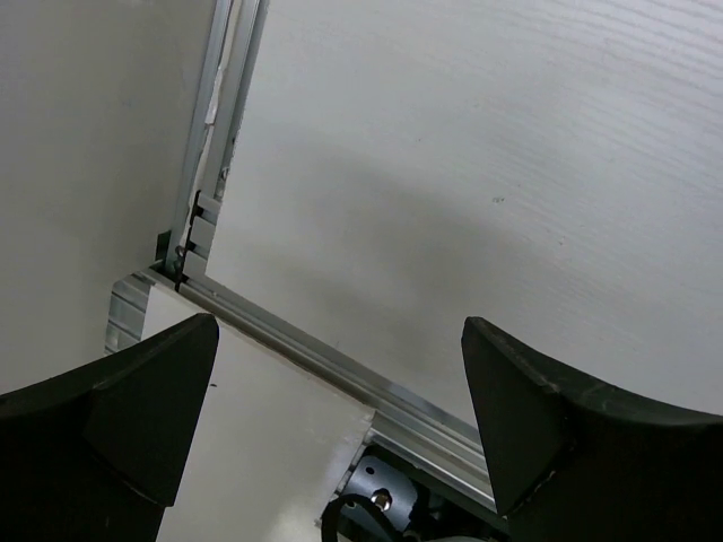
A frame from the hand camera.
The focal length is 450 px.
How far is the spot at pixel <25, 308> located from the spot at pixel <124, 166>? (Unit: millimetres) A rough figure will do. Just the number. 108
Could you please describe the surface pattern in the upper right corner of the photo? The pale surface there has faint, wavy lines running across it.
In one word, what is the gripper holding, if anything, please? Nothing
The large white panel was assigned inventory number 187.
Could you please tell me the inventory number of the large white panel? Inventory number 187
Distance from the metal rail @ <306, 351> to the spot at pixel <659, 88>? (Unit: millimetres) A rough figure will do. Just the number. 242
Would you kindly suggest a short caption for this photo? Open gripper above a white panel
